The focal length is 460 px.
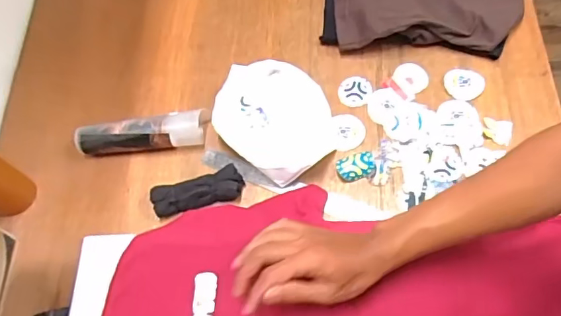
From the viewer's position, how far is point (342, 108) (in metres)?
0.747

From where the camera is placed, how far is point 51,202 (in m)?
0.756

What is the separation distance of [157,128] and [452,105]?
18.04 inches

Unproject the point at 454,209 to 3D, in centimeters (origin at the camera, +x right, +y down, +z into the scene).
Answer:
(17.7, 5.3, 44.8)

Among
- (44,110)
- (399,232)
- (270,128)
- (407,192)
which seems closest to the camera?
(399,232)

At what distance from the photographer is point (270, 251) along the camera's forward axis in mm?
487

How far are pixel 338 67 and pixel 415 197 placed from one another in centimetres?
26.5

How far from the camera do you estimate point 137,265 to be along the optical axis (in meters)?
0.565

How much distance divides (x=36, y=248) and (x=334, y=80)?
506 millimetres

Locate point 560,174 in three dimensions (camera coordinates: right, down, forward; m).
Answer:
(0.254, 0.015, 0.385)

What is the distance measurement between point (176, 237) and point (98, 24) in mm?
502

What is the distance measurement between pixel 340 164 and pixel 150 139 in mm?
285

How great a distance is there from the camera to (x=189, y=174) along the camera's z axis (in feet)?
2.467

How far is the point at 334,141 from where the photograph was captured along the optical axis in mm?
722

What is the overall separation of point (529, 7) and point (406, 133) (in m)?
0.359

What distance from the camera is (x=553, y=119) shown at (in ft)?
2.316

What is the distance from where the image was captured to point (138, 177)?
75.7 cm

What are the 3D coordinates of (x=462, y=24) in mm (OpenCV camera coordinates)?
(305, -224, 742)

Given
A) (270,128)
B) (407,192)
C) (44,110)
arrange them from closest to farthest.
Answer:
(407,192) < (270,128) < (44,110)

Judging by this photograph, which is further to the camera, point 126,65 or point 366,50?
point 126,65

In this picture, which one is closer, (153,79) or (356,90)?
(356,90)

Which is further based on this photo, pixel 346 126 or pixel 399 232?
pixel 346 126

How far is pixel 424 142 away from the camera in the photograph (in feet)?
2.284
